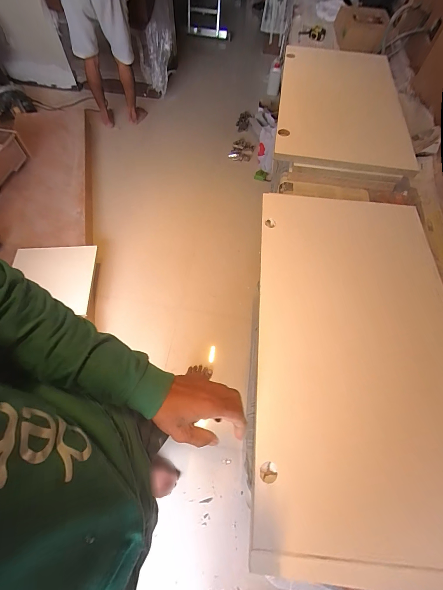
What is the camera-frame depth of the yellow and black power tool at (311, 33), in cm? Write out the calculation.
Opposite edges: (298, 31), (323, 39)
Actual size parallel to the image plane ~ 11.2 cm
Size in the image = sqrt((323 - 298)**2 + (39 - 31)**2) = 26 px
Focal length ~ 270 px
Distance from the camera = focal length * actual size / size in the image = 270 * 11.2 / 26 = 116.3 cm
